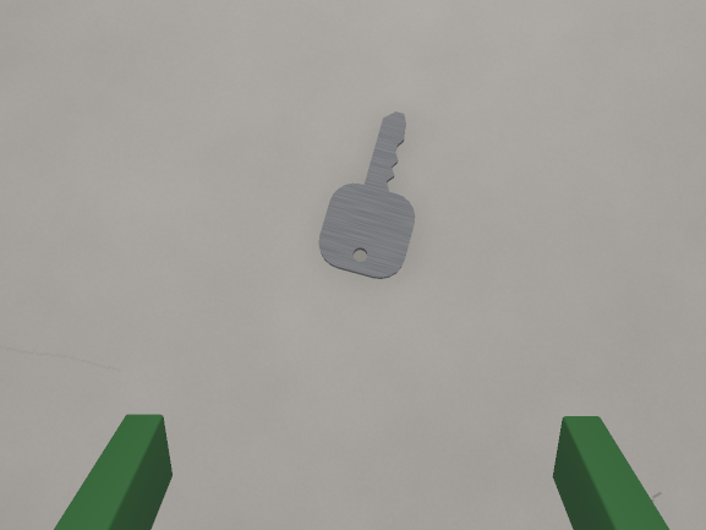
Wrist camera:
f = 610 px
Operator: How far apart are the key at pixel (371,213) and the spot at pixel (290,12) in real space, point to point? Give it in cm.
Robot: 6.9 cm.
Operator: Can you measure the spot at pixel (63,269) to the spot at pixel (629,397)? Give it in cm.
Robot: 16.2 cm.
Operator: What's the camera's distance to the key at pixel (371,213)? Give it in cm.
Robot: 17.4 cm.
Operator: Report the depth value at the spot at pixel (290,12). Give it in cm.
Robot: 18.8 cm.
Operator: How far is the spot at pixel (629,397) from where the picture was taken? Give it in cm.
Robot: 16.8 cm.
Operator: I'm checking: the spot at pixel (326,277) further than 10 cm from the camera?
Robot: Yes.
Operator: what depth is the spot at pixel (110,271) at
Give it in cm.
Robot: 17.4 cm.
